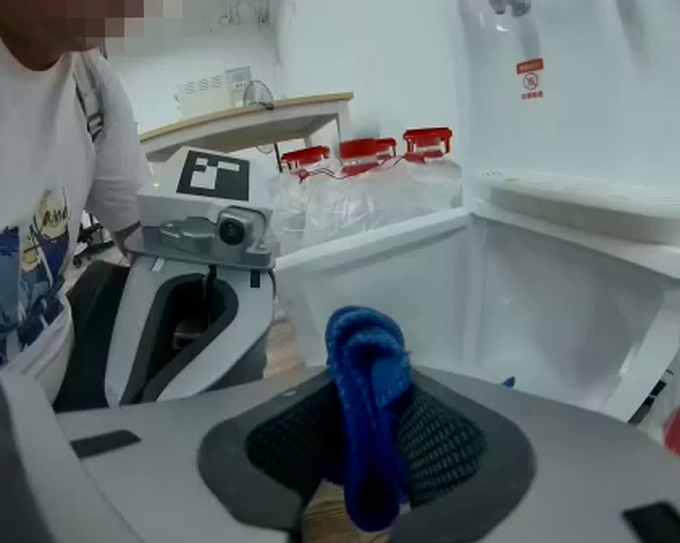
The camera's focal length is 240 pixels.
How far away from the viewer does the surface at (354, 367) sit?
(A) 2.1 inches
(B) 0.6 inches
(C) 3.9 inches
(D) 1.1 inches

(C) 3.9 inches

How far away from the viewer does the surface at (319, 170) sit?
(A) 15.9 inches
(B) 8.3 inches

(A) 15.9 inches

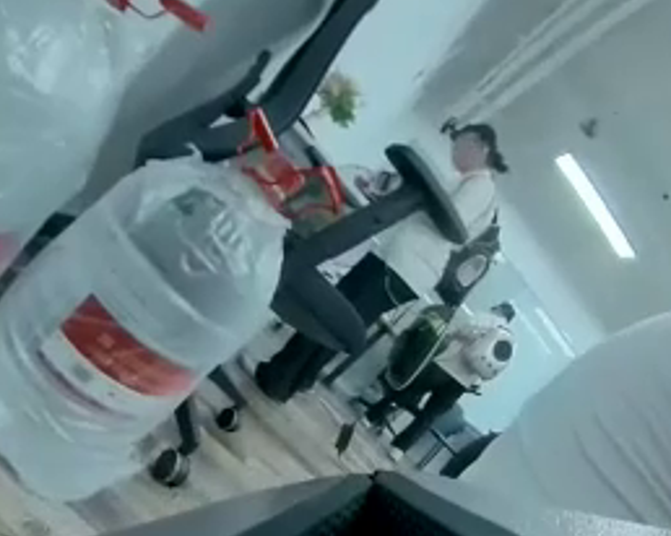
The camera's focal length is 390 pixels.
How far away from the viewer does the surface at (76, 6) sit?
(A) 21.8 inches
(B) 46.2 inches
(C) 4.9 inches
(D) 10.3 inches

(D) 10.3 inches

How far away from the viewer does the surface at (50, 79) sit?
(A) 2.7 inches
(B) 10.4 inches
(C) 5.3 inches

(B) 10.4 inches

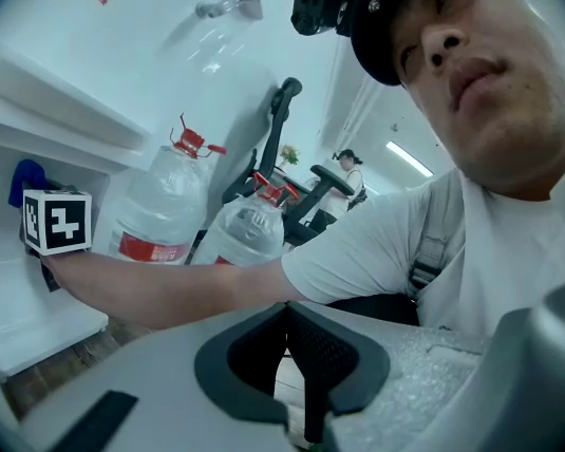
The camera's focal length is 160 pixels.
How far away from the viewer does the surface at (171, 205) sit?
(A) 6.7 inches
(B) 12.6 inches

(B) 12.6 inches

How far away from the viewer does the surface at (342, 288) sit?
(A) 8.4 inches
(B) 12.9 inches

(A) 8.4 inches

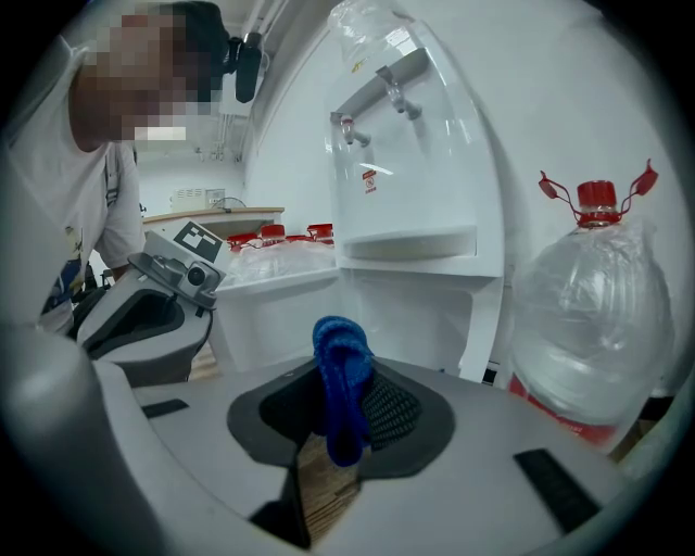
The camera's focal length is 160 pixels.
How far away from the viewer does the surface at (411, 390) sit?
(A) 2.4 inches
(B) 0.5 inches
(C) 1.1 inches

(A) 2.4 inches

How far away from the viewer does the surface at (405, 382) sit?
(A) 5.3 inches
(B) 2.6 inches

(B) 2.6 inches

